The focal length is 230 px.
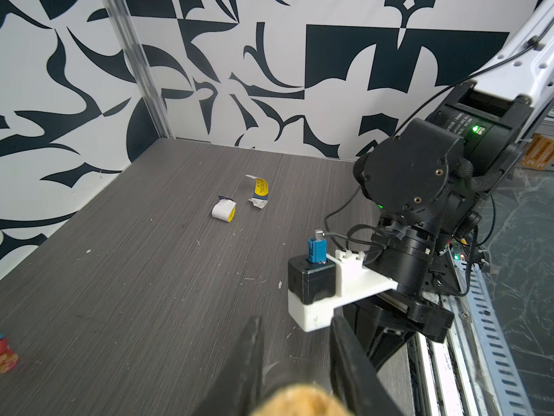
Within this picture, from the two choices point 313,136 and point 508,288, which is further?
point 313,136

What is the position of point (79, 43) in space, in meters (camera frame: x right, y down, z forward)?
(-0.437, -0.344, 0.538)

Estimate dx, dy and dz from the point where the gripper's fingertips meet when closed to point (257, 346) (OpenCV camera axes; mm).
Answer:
(-14, 0, -10)

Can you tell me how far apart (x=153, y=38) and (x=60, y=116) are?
11.52 inches

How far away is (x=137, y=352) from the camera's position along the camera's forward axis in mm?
364

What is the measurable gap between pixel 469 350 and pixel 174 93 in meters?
0.887

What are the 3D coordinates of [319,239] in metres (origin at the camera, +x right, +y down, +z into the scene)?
(0.034, 0.023, 0.180)

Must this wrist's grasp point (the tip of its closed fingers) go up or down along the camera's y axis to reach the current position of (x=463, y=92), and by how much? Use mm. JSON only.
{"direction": "up", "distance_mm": 153}

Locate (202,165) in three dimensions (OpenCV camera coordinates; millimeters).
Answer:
(-209, -115, 671)

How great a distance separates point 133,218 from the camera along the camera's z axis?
546mm

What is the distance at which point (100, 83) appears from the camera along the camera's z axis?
0.596 metres

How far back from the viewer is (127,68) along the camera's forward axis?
656 millimetres

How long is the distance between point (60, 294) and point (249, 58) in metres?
0.609

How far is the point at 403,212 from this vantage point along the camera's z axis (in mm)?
155

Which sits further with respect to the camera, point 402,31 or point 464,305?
point 402,31

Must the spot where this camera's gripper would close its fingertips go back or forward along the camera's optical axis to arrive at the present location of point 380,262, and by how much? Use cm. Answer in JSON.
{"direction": "forward", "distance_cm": 11.4}

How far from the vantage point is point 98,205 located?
0.579 meters

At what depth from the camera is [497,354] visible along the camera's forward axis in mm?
324

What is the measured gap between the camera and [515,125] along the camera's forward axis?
0.182m

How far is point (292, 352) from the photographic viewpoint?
0.349 m

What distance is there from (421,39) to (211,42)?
50.1 centimetres

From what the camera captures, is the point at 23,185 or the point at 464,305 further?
the point at 23,185

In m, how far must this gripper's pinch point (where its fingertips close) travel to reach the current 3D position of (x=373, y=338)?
0.141

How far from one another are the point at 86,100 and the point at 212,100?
294mm

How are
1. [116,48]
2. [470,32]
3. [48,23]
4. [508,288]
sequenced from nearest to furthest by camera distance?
[508,288], [470,32], [48,23], [116,48]

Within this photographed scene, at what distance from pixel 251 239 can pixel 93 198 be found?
43.5 centimetres

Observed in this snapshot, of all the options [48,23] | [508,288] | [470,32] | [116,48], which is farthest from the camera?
[116,48]
